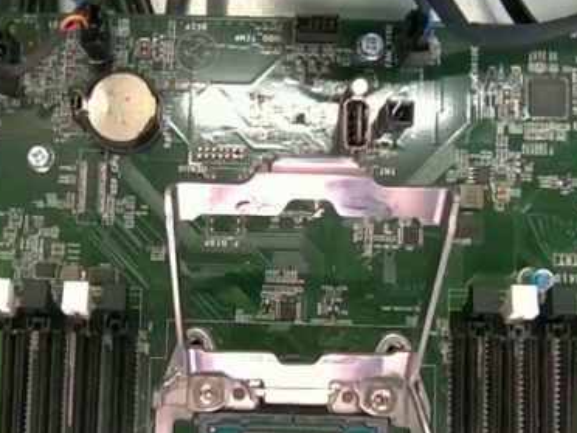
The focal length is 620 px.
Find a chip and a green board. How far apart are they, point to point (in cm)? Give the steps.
Chip: at (548, 101), depth ~ 17.7 cm
Green board: at (517, 129), depth ~ 17.7 cm
Difference in the image plane ~ 1.2 cm
Depth difference = 17.7 - 17.7 = 0.0 cm
Distance = sqrt(difference in the image plane**2 + depth difference**2) = sqrt(1.2**2 + 0.0**2) = 1.2 cm
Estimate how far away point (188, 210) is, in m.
0.174
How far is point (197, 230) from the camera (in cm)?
17.5
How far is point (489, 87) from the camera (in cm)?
17.8
